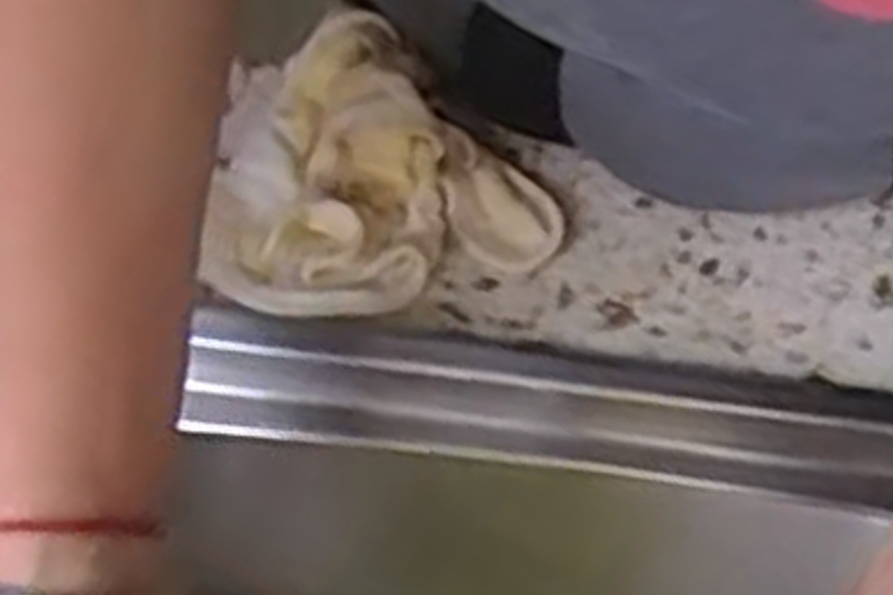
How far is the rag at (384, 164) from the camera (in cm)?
54.8
